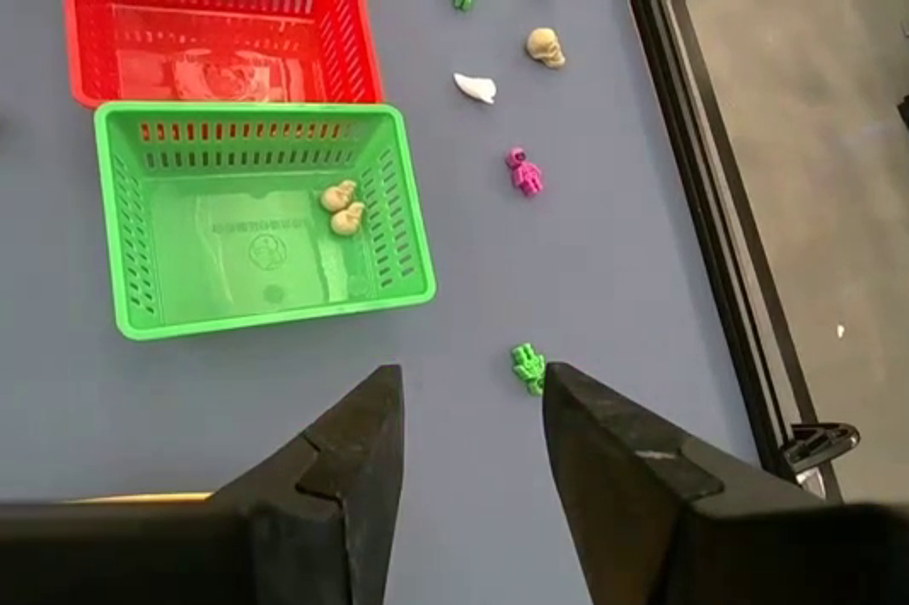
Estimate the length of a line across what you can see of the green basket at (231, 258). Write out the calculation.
True size ≈ 15.1 cm
Edges: (107, 223), (415, 190)
Size in pixels = √((415 − 107)² + (223 − 190)²) = 310 px
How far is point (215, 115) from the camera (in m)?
0.276
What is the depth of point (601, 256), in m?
0.415
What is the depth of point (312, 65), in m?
0.363
